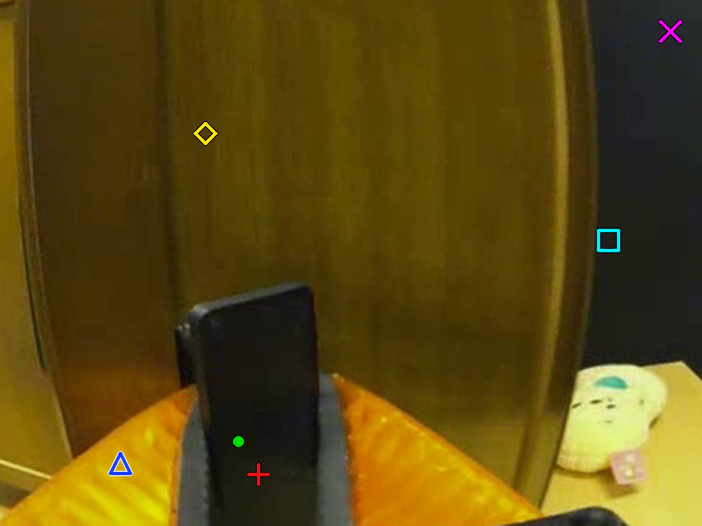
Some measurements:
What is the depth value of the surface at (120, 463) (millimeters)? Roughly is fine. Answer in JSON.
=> {"result_mm": 113}
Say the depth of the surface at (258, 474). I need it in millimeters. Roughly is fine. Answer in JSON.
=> {"result_mm": 133}
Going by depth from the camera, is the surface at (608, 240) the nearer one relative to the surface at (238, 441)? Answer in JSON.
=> {"result": false}
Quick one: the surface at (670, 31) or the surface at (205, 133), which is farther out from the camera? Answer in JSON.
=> {"result": "surface at (670, 31)"}
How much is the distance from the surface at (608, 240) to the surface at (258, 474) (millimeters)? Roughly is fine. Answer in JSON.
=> {"result_mm": 728}
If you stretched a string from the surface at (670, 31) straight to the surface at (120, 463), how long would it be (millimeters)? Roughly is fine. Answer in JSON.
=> {"result_mm": 812}
